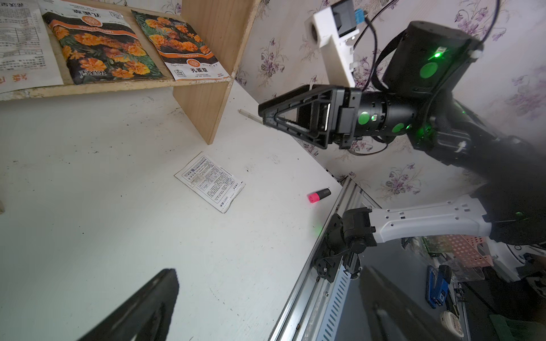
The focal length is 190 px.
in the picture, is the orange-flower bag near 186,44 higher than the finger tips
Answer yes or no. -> Yes.
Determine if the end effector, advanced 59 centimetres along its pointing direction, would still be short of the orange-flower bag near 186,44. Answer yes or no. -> no
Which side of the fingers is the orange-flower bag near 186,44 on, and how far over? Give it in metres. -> About 0.165 metres to the left.
